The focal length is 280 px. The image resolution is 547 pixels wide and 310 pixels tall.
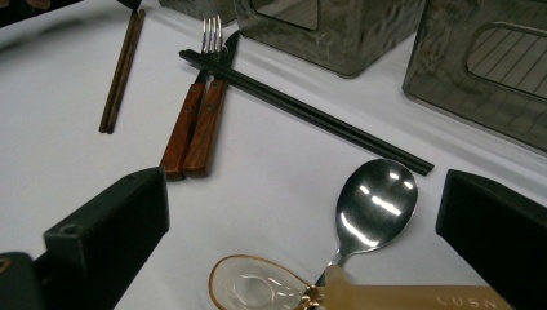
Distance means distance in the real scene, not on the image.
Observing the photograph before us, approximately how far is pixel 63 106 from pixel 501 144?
34.7 centimetres

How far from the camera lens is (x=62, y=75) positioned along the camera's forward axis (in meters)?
0.301

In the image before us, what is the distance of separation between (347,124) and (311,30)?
0.090 m

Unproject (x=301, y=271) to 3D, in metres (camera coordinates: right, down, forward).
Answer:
(0.013, 0.056, 0.134)

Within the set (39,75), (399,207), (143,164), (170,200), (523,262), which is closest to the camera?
(523,262)

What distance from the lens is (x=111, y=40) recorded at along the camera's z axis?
345 mm

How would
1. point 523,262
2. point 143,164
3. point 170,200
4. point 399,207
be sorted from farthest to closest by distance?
point 143,164 > point 170,200 > point 399,207 > point 523,262

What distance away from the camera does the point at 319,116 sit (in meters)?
0.198

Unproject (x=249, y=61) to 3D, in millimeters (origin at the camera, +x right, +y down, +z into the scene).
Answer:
(-23, -89, 268)

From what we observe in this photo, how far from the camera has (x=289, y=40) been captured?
25.1 centimetres

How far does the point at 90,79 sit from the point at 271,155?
226mm

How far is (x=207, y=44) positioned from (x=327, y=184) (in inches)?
8.17

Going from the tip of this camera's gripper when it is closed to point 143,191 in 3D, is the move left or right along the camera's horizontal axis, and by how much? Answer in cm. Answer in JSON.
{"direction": "left", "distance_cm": 4.2}

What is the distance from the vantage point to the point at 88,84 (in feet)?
0.921

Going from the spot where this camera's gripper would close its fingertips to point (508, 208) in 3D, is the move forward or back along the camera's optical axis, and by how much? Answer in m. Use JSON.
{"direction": "back", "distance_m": 0.048}

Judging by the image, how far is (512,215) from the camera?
0.208 feet

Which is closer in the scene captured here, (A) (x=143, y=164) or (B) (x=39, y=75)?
(A) (x=143, y=164)

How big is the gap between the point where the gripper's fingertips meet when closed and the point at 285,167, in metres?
0.065

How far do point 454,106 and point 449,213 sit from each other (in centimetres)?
13.1

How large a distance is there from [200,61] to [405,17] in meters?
0.183

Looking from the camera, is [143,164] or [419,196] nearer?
[419,196]

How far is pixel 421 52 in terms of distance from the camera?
0.587 feet

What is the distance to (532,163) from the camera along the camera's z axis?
15.7cm

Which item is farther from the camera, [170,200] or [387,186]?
[170,200]

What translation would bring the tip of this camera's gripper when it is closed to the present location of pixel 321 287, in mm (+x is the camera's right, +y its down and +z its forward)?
(12, 51, 8)

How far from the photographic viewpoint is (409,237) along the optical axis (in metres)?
0.139

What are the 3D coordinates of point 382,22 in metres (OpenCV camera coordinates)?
(0.084, -0.102, 0.215)
